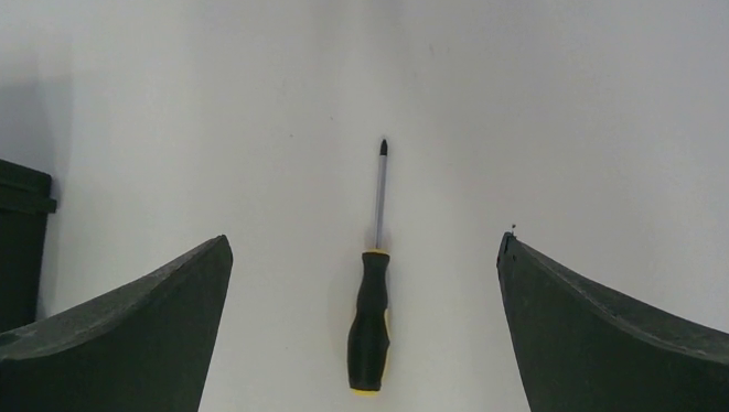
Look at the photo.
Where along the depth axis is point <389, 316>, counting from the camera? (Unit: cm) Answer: 29.8
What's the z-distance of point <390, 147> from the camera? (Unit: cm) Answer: 31.7
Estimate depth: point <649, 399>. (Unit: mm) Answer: 71
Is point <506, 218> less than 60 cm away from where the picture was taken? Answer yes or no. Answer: yes
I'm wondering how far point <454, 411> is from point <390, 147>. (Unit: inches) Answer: 6.6
